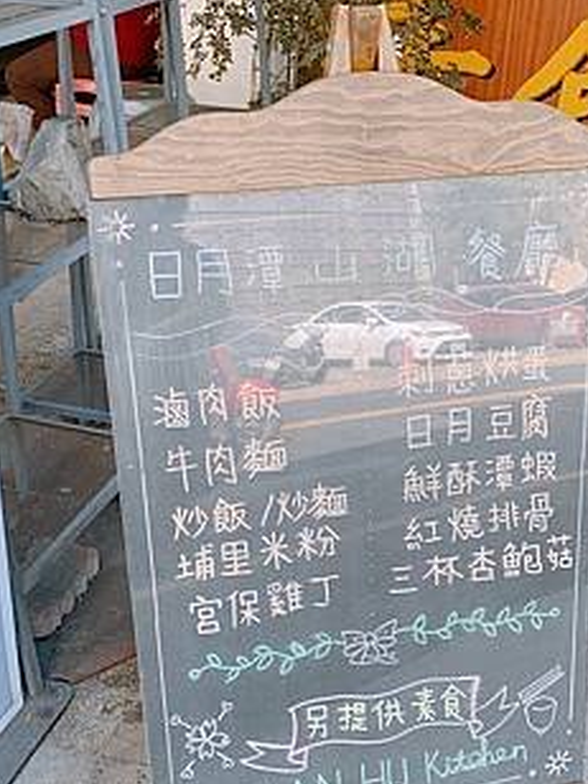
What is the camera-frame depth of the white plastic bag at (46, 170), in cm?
271.7
